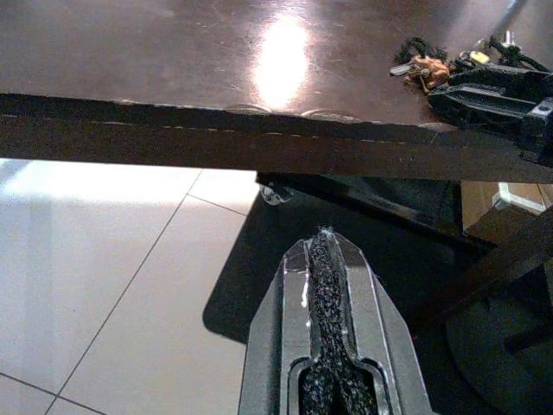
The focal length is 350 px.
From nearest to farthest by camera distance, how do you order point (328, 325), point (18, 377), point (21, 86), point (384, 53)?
1. point (328, 325)
2. point (21, 86)
3. point (384, 53)
4. point (18, 377)

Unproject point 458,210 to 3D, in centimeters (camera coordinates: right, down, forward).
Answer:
(51.8, -0.4, 102.4)

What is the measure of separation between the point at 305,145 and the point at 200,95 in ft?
0.238

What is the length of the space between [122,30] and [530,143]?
0.274 m

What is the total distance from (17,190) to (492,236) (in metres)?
1.291

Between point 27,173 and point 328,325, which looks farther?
point 27,173

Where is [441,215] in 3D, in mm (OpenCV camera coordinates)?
(464, 11, 1011)

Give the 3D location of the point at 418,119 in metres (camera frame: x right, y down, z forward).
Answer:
(0.092, -0.061, 0.234)

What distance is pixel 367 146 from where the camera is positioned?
23.4cm

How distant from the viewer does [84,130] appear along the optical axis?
0.683 feet

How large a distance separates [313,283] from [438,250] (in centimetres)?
107.8

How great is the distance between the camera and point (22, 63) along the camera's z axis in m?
0.208

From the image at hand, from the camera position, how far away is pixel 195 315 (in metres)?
0.858

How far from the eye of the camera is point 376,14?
326 mm

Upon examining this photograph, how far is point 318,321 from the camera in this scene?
7.4 cm

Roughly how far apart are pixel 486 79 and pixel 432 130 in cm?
7.1

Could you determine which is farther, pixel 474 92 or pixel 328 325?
pixel 474 92

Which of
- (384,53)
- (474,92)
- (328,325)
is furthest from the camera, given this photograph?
(384,53)

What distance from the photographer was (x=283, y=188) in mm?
1030

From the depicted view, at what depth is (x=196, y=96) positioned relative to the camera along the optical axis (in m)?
0.214

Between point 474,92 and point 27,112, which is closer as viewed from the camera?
point 27,112

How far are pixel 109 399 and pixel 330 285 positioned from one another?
839mm

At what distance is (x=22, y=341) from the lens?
2.548 feet
